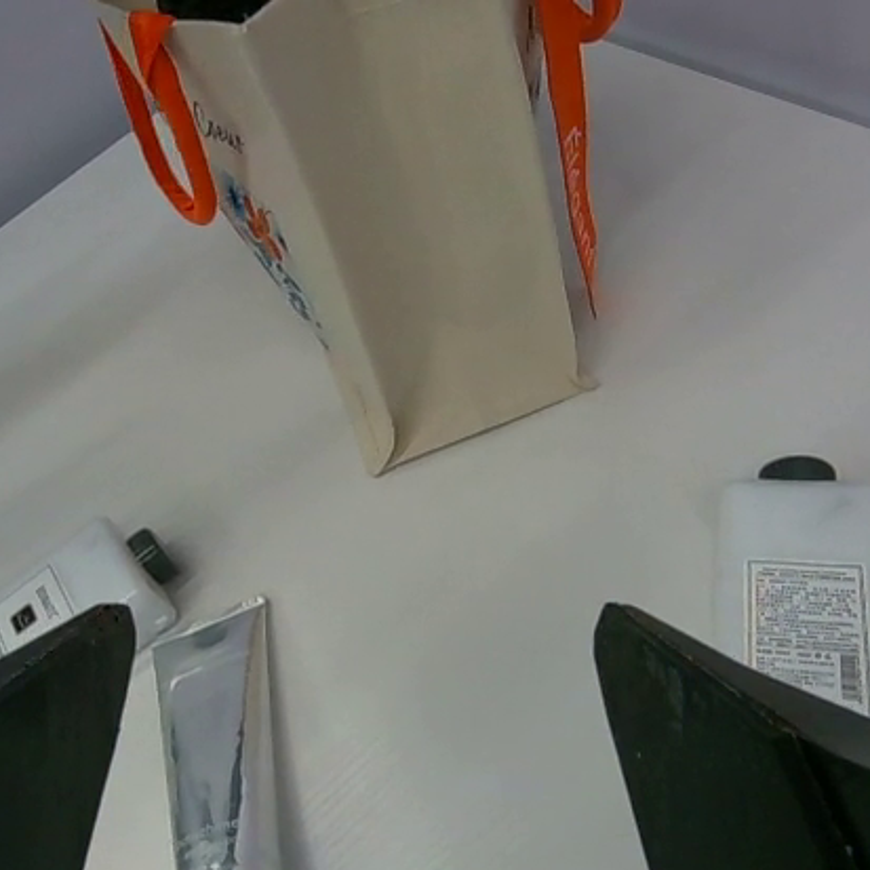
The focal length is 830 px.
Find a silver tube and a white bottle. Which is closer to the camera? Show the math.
Silver tube: pixel (209, 664), depth ≈ 47.1 cm
White bottle: pixel (809, 601), depth ≈ 36.1 cm
Depths: 36.1 < 47.1
Closer: white bottle
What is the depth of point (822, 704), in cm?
9.5
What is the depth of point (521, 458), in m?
0.496
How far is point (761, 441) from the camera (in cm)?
45.5
